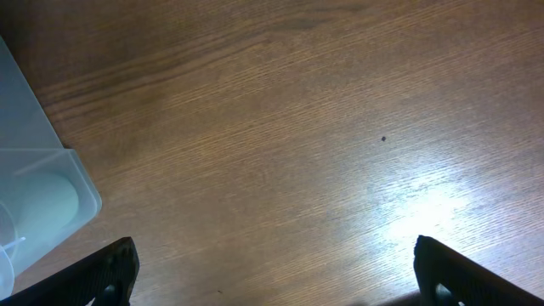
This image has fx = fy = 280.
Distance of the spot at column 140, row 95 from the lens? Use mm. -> 276
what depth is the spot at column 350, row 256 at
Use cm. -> 29.8
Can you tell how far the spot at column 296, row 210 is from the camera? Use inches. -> 11.5
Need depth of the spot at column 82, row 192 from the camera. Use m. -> 0.284
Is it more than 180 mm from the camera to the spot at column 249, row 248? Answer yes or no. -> yes
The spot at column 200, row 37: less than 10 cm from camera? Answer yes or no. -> no
